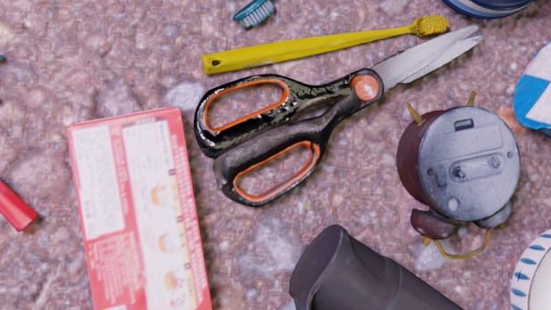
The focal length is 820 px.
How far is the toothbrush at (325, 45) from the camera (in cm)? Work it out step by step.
Edges: (202, 65), (449, 22)
True size across the line of sight ≈ 18.5 cm
Apparent size = sqrt((449 - 202)^2 + (65 - 22)^2) = 251 px
Distance = focal length * true size / apparent size = 820 * 18.5 / 251 = 60.4 cm
